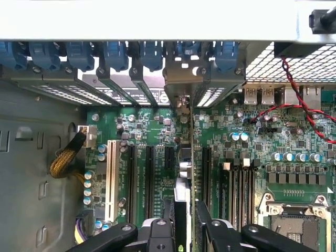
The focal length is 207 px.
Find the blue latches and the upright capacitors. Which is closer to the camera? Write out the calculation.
Blue latches: pixel (113, 55), depth: about 11.2 cm
Upright capacitors: pixel (102, 149), depth: about 22.7 cm
Compare the depths: 11.2 < 22.7
Closer: blue latches
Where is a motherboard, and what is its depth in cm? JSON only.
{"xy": [147, 123], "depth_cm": 23.2}
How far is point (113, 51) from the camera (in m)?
0.11
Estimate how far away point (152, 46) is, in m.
0.11
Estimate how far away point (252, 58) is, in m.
0.14
